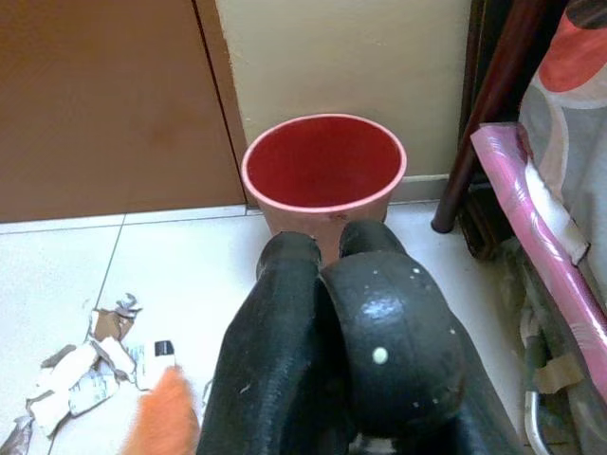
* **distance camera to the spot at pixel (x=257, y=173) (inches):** 29.9
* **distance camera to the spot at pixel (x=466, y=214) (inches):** 34.4
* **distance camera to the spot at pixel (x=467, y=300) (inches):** 32.4
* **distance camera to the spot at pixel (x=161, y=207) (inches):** 39.9
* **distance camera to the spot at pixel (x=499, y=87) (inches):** 24.8
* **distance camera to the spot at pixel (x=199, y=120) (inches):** 32.1
